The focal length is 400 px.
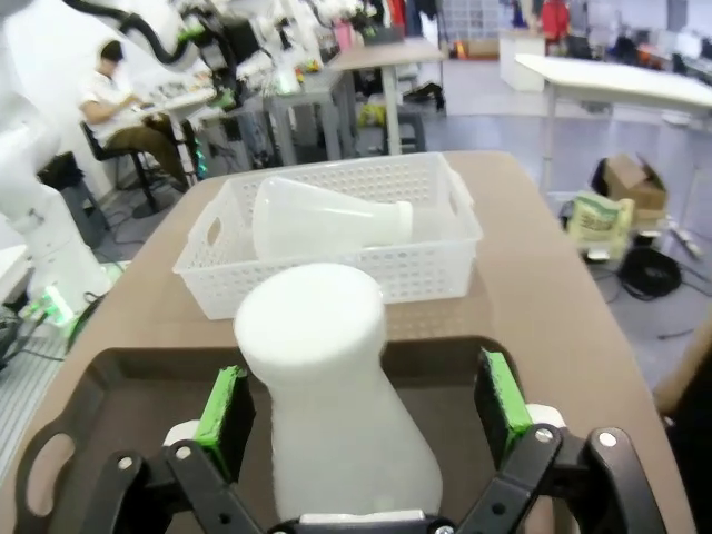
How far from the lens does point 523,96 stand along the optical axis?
4.296 meters

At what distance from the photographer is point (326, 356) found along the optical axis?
0.113 meters

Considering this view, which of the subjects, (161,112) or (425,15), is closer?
(161,112)

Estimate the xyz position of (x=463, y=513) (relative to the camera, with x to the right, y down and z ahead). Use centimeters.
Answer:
(6.8, 14.9, 22.0)

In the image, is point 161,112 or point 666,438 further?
point 161,112

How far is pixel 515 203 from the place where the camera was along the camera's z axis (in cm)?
52.0

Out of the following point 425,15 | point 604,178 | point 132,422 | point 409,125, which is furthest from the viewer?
point 425,15

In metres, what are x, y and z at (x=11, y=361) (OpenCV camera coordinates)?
(-0.710, 0.170, 0.597)

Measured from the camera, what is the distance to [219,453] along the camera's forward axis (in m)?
0.098

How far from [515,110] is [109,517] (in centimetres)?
450.8

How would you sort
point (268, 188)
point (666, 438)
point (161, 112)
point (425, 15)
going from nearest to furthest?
point (666, 438), point (268, 188), point (161, 112), point (425, 15)

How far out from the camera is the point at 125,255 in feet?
7.592

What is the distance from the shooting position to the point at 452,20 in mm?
5106

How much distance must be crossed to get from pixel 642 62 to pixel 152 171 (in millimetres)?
6151

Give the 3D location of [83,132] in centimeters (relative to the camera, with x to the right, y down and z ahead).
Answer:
(-201.4, -107.3, 236.3)

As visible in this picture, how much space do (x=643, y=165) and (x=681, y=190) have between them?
94.2 centimetres

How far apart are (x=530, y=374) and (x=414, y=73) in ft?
16.444

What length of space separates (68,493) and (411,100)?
4.072 meters

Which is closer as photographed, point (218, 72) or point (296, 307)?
point (296, 307)

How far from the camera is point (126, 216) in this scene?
2.785 metres

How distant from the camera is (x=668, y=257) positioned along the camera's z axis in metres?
1.493

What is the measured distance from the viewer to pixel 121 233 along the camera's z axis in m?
2.559

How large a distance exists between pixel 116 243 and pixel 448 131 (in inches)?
112.64
